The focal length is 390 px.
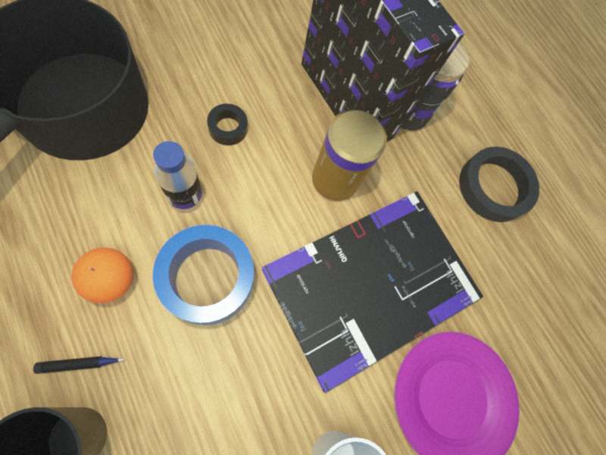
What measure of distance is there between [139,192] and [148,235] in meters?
0.060

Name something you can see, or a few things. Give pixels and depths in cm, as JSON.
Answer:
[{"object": "bottle", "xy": [177, 177], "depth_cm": 41.1}, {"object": "marker", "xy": [73, 364], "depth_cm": 41.9}, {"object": "box", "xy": [377, 54], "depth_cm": 42.1}, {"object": "can", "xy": [348, 154], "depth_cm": 41.5}]

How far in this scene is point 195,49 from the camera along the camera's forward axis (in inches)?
22.55

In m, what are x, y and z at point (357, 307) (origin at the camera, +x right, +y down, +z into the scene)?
(0.067, 0.097, 0.475)

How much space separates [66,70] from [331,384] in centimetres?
53.6

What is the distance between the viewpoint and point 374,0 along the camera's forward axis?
386 mm

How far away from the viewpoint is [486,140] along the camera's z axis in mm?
594

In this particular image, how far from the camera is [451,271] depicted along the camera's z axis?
505 mm

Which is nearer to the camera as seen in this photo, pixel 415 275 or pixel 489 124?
pixel 415 275

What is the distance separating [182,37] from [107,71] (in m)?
0.118

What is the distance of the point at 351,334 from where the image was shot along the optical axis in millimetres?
464

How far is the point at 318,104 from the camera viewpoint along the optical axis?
573 millimetres

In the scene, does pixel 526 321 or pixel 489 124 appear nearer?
pixel 526 321

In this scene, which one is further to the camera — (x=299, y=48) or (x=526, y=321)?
(x=299, y=48)

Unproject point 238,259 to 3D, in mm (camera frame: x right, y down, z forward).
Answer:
(-72, 36, 441)

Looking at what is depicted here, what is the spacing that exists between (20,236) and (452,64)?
0.554m

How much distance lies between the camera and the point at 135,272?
1.535 feet

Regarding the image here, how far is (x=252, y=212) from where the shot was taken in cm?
51.0
